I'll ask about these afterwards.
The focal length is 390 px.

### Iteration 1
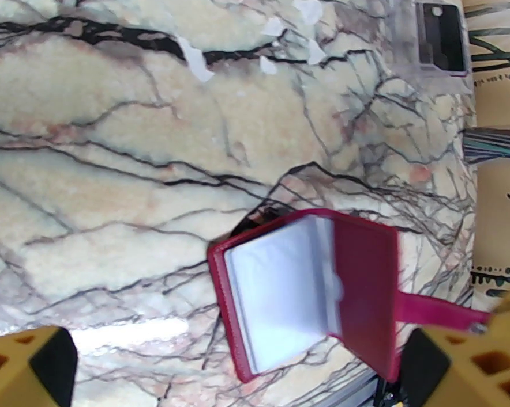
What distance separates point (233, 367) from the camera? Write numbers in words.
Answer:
Two hundred thirty-seven millimetres.

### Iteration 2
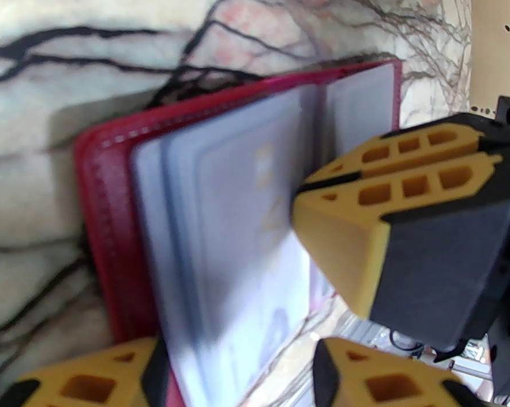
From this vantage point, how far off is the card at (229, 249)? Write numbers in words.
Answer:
Ninety-seven millimetres.
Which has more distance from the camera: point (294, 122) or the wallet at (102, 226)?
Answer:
Point (294, 122).
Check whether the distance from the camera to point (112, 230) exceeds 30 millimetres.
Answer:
Yes.

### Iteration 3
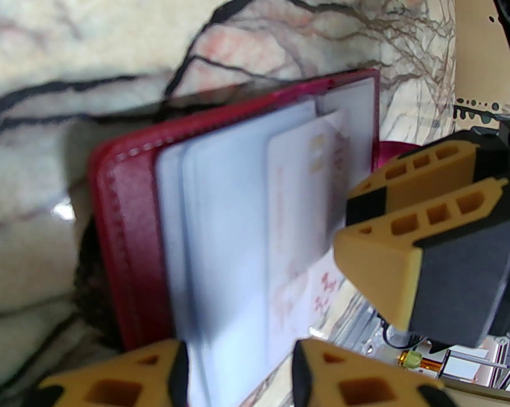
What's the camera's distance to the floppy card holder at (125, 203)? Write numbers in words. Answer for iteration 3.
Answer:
Sixty-nine millimetres.
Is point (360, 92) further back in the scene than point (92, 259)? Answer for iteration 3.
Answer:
Yes.
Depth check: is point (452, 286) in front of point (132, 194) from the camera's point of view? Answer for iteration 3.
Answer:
No.
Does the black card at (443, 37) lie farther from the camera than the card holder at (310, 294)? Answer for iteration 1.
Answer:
Yes.
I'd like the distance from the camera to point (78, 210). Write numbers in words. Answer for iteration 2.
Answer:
Seventy-one millimetres.
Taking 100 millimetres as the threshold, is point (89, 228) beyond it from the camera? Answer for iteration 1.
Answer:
Yes.
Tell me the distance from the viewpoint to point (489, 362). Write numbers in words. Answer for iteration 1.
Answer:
Seventy-four millimetres.
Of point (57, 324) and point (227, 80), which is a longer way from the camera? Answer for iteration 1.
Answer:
Point (227, 80).
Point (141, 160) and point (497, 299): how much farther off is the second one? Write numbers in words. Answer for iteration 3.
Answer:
Thirty-three millimetres.
